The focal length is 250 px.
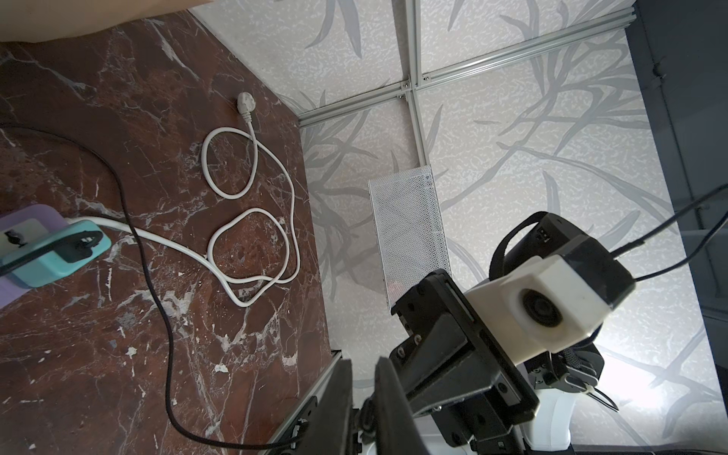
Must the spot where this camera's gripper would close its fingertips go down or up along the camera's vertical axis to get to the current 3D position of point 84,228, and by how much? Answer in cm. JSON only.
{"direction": "up", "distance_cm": 4.9}

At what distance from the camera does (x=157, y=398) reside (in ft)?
0.95

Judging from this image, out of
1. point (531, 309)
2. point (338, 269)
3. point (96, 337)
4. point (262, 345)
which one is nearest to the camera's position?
point (531, 309)

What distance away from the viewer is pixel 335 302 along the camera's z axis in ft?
2.76

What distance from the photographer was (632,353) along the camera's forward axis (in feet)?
2.10

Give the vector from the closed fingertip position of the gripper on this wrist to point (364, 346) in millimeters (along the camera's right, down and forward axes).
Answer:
(6, 309, 719)

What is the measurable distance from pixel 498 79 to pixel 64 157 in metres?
0.92

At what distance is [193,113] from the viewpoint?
1.345ft

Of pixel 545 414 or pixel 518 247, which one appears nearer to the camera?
pixel 518 247

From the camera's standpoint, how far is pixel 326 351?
0.72 m

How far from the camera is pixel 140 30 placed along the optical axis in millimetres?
346

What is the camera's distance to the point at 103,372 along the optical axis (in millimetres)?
246

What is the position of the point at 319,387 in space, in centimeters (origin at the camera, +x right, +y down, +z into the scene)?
(-10.8, 37.8, 63.9)

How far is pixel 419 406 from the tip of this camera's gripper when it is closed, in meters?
0.07

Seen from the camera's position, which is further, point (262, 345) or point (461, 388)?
point (262, 345)

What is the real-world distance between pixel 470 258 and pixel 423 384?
0.67 m

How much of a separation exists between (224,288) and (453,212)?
2.057ft

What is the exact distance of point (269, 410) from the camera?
1.507 feet

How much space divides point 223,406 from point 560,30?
1105 mm

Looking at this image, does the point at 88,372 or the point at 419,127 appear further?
the point at 419,127

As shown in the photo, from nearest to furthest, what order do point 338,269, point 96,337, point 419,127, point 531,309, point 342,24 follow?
point 531,309 → point 96,337 → point 342,24 → point 419,127 → point 338,269

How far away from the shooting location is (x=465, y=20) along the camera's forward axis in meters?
0.61

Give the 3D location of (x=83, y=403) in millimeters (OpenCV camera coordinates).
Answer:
(-251, 150, 229)

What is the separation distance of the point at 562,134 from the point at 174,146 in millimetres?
905

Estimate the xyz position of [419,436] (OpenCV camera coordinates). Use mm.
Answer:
(14, 48, 62)

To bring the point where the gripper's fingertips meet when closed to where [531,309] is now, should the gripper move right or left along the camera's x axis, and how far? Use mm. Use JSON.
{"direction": "right", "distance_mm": 84}

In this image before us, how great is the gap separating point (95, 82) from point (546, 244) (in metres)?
0.47
